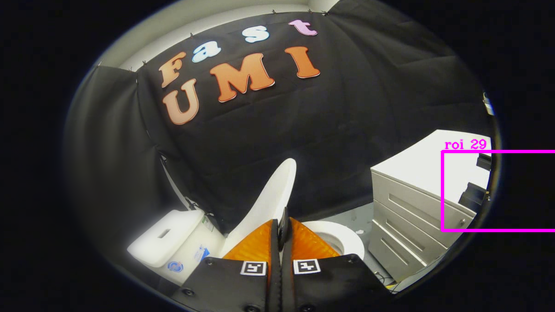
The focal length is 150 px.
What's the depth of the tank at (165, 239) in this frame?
0.285 m.
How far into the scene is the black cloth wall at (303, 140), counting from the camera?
0.948 m.
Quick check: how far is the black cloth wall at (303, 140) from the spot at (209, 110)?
0.674 m.
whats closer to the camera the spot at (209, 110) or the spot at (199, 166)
The spot at (209, 110).
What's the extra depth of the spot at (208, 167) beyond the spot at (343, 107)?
0.155 m.
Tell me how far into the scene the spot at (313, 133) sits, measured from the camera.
0.935 m.
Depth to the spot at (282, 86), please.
0.853 m.
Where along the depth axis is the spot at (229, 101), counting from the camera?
0.886 m.
